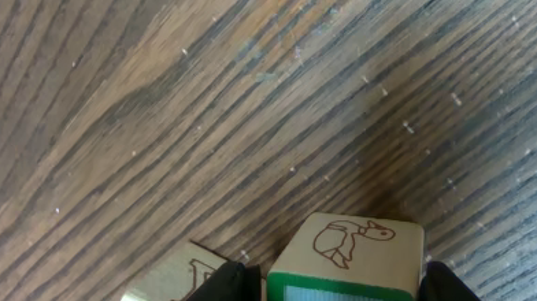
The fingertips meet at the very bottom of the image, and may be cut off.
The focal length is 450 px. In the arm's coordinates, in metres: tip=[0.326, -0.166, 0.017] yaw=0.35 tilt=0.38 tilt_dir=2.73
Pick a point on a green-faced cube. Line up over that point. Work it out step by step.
Green-faced cube: pixel (347, 267)
Going straight down, the gripper lands at: (319, 287)
Gap right in the picture ≈ 0.007 m
Gap up in the picture ≈ 0.006 m
Picture right, in the arm's axes = (cos(yaw), sin(yaw)) = (cos(0.35), sin(0.35)) = (0.939, 0.343)
Picture up, in the arm's axes = (-sin(yaw), cos(yaw)) = (-0.343, 0.939)
Move = gap right × picture right + gap up × picture up = 0.007 × (0.939, 0.343) + 0.006 × (-0.343, 0.939) = (0.005, 0.008) m
Target = tip + move = (0.326, -0.166) + (0.005, 0.008) = (0.331, -0.158) m
Distance to move = √(0.005² + 0.008²) = 0.009 m
Lined up before the move (within 0.02 m)? 0.009 < 0.02, so yes
